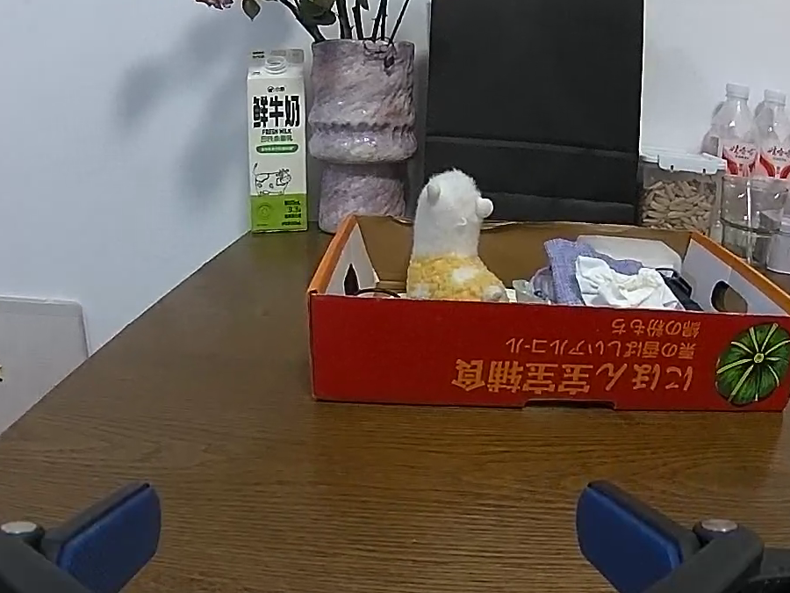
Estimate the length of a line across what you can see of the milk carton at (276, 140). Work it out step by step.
Actual size ≈ 7.1 cm
Edge pixels: (249, 141), (306, 139)
Apparent size = √((306 - 249)² + (141 - 139)²) = 57 px
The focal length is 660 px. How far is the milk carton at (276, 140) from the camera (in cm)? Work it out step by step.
Depth = focal length × actual size / apparent size = 660 × 7.1 / 57 = 82.2 cm
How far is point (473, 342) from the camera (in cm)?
38.6
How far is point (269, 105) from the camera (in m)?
0.779
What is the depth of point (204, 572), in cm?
26.9
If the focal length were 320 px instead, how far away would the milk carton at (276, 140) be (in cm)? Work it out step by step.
Depth = focal length × actual size / apparent size = 320 × 7.1 / 57 = 39.9 cm
